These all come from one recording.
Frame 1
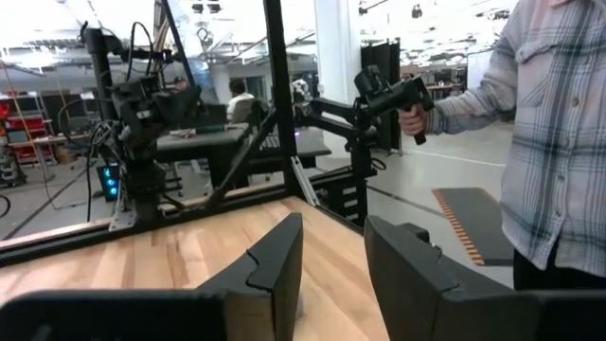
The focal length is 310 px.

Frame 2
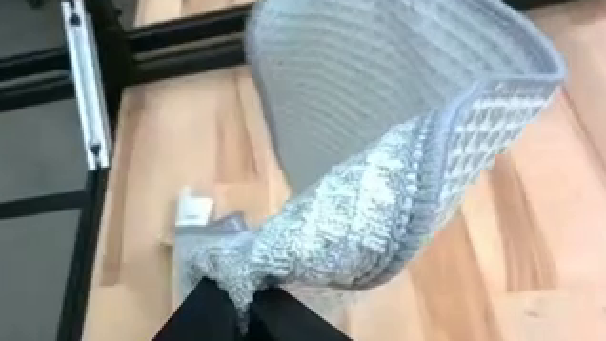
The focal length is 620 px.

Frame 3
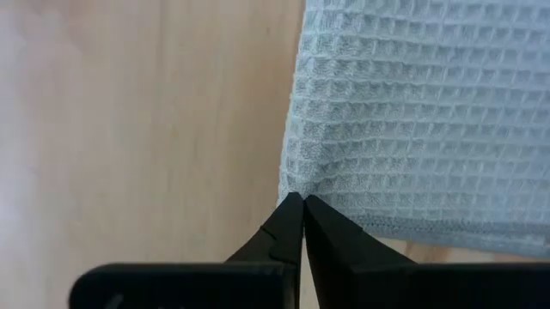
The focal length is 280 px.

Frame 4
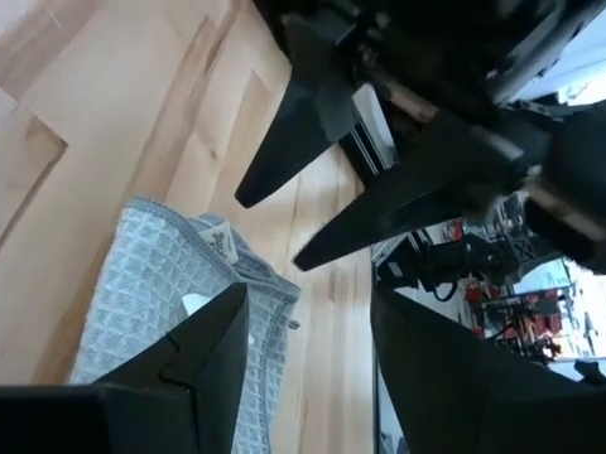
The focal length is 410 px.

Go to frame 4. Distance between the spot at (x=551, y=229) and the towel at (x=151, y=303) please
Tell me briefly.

About 6.1 inches, straight-line.

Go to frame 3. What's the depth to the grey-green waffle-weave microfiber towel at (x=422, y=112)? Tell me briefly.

4.3 inches from the camera.

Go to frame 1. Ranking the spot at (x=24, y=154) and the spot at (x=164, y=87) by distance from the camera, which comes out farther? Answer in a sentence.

My answer is the spot at (x=24, y=154).

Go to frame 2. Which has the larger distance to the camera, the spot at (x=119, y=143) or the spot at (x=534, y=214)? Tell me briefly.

the spot at (x=119, y=143)

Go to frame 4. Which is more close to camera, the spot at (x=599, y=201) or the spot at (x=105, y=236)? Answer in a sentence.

The spot at (x=599, y=201) is closer to the camera.

